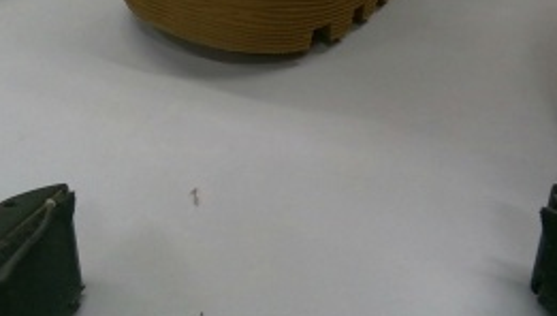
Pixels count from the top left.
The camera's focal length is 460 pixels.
- How far away from the viewer does the spot at pixel <144, 37> sit?
- 6.3 inches
- Please tell me the depth of the spot at pixel <210, 208> as seen from the camera.
- 4.3 inches
- Is the spot at pixel <444, 116> nearer the camera than the spot at pixel <338, 206>, or is it the reverse?
- the spot at pixel <338, 206>
- Taking depth into account, what's the distance between the spot at pixel <210, 208> and the spot at pixel <489, 150>?
- 3.0 inches
- Please report the distance between the lens and the spot at pixel <489, 150>.
- 5.0 inches
